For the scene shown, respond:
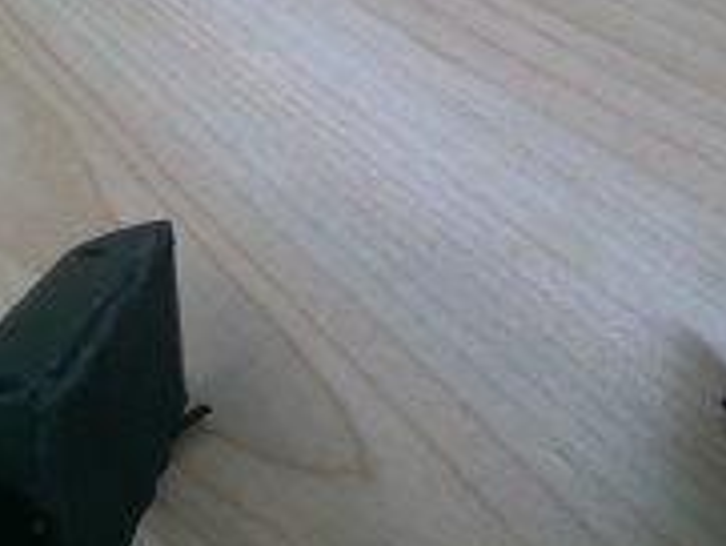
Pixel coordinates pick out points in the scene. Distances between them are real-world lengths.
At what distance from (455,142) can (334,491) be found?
5.1 cm

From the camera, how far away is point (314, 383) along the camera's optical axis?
10.9 centimetres

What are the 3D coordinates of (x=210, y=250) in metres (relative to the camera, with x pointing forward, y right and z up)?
(0.117, -0.020, 0.003)

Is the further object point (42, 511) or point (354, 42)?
point (354, 42)

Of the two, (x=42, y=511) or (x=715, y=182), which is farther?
(x=715, y=182)

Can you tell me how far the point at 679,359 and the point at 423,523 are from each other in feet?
0.12

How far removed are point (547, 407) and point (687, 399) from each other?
0.02m

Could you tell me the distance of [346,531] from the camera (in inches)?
3.99

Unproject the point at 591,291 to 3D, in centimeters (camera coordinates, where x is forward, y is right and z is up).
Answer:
(11.3, 3.0, -0.2)

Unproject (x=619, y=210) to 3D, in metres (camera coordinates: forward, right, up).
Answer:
(0.118, 0.035, 0.009)

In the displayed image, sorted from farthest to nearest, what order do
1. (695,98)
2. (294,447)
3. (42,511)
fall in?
(695,98) > (294,447) > (42,511)

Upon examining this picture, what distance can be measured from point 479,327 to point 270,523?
0.114ft

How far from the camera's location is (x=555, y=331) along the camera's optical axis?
11.1cm

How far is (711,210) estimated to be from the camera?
0.12 m

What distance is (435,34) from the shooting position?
13.3 cm

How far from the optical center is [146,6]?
136 mm

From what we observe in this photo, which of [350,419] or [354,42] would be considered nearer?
[350,419]

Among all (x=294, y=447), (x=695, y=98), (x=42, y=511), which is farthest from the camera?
(x=695, y=98)

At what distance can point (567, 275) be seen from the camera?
114mm

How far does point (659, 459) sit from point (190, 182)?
71mm

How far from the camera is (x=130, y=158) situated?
124mm

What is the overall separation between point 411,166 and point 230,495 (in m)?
0.05

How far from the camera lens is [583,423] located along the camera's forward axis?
10.6 cm
